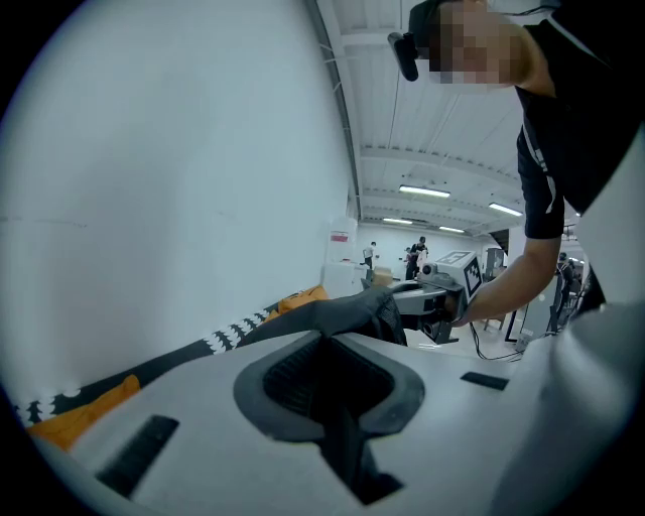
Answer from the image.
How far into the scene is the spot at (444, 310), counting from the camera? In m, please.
About 0.209 meters from the camera.
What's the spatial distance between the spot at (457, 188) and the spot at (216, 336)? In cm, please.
My estimate is 452.8 centimeters.
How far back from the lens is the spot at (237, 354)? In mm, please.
Close to 72 millimeters.
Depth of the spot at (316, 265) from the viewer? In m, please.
Roughly 1.364 meters from the viewpoint.
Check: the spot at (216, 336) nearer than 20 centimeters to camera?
No
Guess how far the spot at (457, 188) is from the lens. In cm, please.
Roughly 268.5 centimeters.
